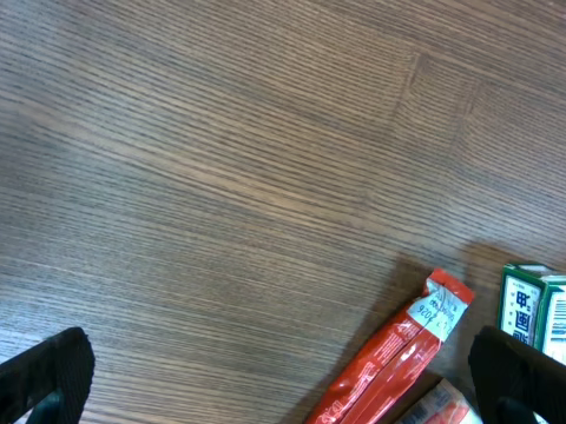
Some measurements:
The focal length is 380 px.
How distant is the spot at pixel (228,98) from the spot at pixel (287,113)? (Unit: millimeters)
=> 29 mm.
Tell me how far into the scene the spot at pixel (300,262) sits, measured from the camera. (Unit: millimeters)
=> 196 mm.
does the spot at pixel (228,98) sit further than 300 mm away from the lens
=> No.
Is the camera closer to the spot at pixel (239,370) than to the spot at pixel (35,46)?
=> No.
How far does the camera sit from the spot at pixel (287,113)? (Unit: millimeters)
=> 186 mm.
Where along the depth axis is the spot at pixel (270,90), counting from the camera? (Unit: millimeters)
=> 183 mm.
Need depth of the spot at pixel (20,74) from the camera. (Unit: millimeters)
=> 166 mm.
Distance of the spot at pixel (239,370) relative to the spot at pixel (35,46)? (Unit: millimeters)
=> 180 mm.
